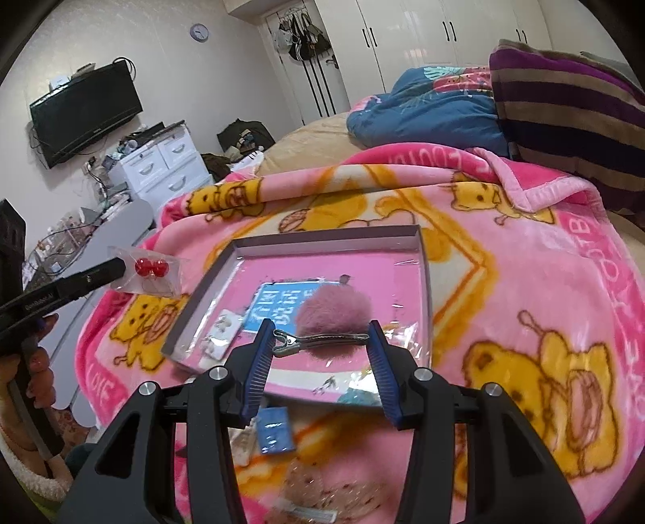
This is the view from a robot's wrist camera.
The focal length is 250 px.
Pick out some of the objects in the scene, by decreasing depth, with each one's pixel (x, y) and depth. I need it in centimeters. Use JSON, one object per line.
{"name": "white drawer cabinet", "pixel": [170, 166], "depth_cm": 121.8}
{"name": "blue quilt", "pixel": [452, 107], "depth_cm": 39.7}
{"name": "small blue packet", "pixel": [280, 302], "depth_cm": 31.2}
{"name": "small blue packet", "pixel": [273, 428], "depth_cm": 17.5}

